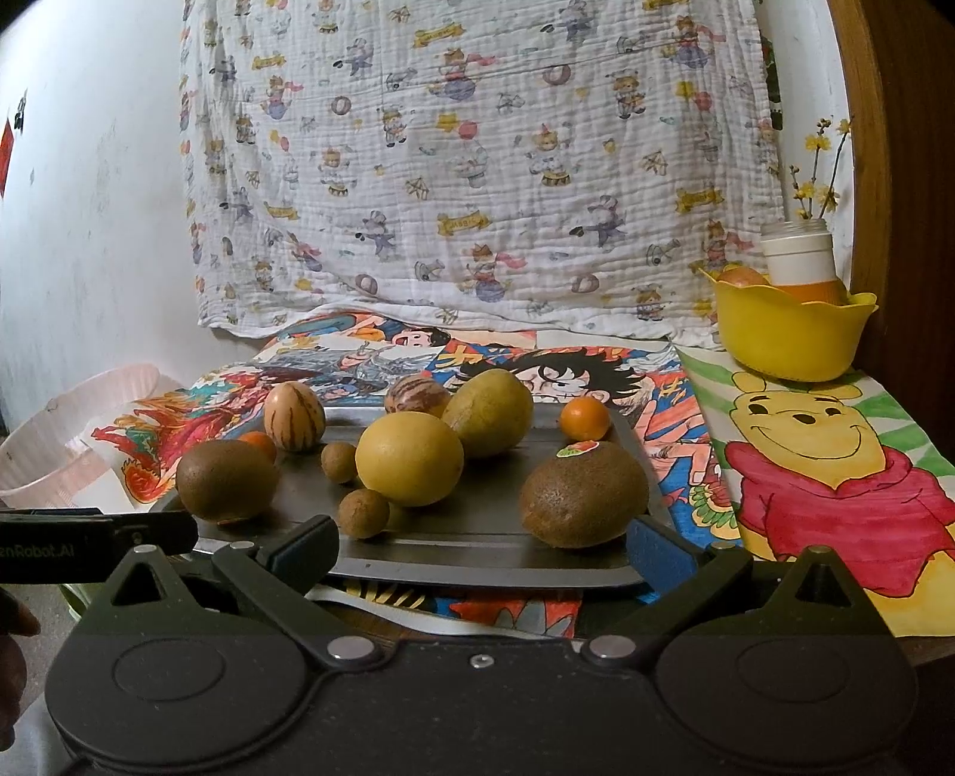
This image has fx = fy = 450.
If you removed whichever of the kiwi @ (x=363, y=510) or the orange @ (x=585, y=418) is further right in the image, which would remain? the kiwi
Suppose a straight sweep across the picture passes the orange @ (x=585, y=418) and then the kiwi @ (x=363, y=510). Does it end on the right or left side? left
